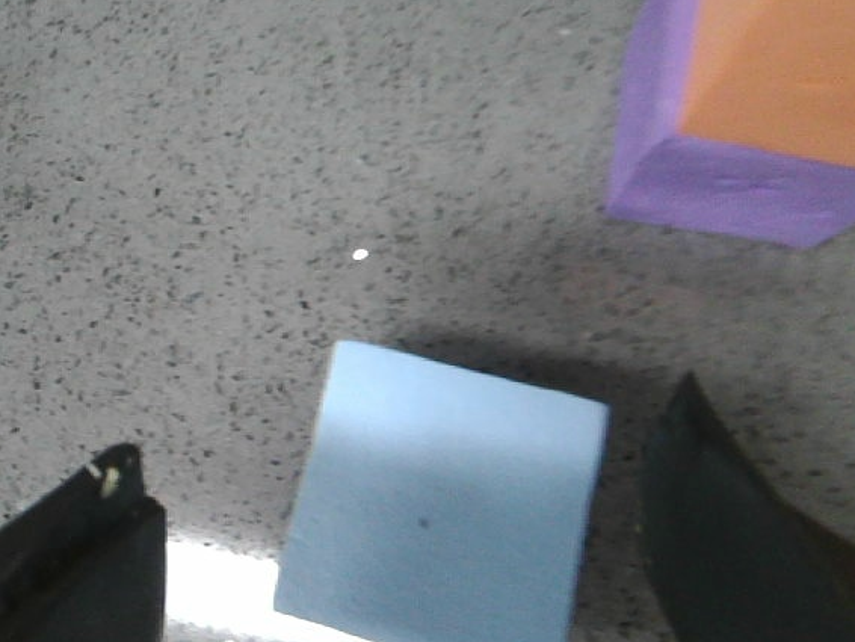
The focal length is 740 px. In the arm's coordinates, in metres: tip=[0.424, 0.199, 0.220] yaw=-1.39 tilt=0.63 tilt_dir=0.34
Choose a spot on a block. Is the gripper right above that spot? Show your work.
Block: pixel (446, 505)
Going straight down, the gripper lands at: (421, 492)
Offset right in the picture ~ 0.005 m
Offset up in the picture ~ -0.003 m
Picture right, in the arm's axes = (cos(yaw), sin(yaw)) = (cos(-1.39), sin(-1.39)) = (0.180, -0.984)
Picture up, in the arm's axes = (-sin(yaw), cos(yaw)) = (0.984, 0.180)
Move = offset right * picture right + offset up * picture up = 0.005 * (0.180, -0.984) + (-0.003) * (0.984, 0.180) = (-0.002, -0.005) m
Target = tip + move = (0.424, 0.199) + (-0.002, -0.005) = (0.422, 0.194) m
Length of the move = sqrt((-0.002)**2 + (-0.005)**2) = 0.005 m
Lined up (within 0.02 m)? 0.005 < 0.02, so yes
